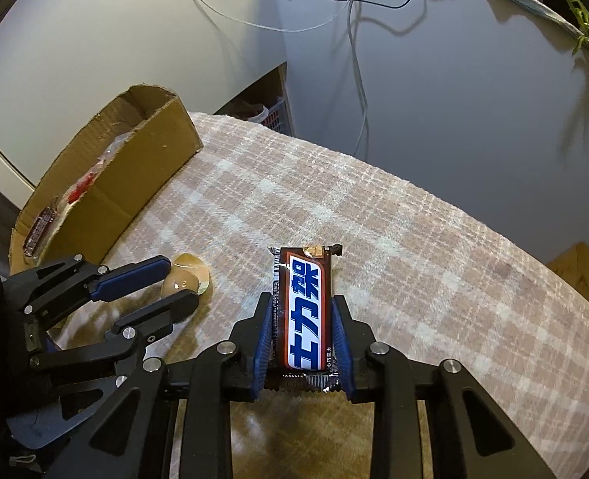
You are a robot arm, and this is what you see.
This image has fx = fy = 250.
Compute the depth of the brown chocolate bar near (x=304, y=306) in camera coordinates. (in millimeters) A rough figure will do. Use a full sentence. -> The estimated depth of the brown chocolate bar near (x=304, y=306) from the camera is 109 millimetres.
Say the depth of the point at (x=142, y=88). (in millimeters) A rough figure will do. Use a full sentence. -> The point at (x=142, y=88) lies at roughly 211 millimetres from the camera.
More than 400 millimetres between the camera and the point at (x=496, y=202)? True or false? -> true
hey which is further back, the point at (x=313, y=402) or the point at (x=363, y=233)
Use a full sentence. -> Between the point at (x=313, y=402) and the point at (x=363, y=233), the object deeper in the scene is the point at (x=363, y=233).
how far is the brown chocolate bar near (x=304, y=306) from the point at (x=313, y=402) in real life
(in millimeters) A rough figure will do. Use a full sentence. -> A string stretched from the point at (x=313, y=402) to the brown chocolate bar near (x=304, y=306) would measure 63 millimetres.
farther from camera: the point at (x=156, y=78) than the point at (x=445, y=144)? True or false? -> false
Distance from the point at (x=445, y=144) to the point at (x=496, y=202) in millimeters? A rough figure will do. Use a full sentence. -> As the crow flies, the point at (x=496, y=202) to the point at (x=445, y=144) is 214 millimetres.
